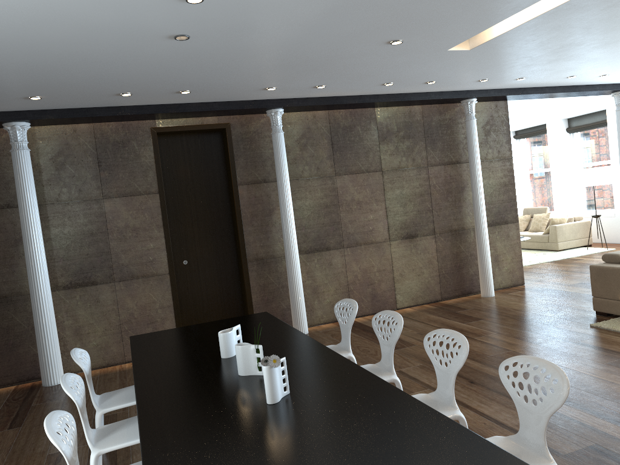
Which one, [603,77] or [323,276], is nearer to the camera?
[323,276]

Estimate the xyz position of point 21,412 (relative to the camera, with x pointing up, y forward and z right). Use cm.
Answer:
(-172, 515, -277)

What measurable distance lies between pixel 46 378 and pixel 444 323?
15.3ft

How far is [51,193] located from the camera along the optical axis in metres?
6.19

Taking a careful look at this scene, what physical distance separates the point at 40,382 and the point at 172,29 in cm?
443

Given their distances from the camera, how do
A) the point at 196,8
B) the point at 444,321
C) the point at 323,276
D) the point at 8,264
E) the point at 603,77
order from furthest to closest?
the point at 603,77 → the point at 323,276 → the point at 444,321 → the point at 8,264 → the point at 196,8

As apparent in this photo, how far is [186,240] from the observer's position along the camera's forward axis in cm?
695

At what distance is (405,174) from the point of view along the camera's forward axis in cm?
775

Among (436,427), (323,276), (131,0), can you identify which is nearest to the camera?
(436,427)

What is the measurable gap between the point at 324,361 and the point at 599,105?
34.5 ft

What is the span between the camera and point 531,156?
1447 cm

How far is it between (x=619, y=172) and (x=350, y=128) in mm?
7410

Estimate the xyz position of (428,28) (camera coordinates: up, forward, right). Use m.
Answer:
(1.70, 4.47, 0.99)

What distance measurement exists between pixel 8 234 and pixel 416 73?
16.3ft

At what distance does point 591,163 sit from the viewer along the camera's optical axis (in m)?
12.7

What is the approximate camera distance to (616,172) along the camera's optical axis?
38.3ft

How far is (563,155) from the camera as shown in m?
13.1

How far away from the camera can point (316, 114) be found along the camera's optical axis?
7275 millimetres

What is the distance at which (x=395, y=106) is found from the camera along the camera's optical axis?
24.9 ft

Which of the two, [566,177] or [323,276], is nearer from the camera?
[323,276]

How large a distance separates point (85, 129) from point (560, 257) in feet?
29.7

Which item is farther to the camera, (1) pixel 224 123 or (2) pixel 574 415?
(1) pixel 224 123

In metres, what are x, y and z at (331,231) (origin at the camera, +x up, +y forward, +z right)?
(0.01, 7.37, 0.29)
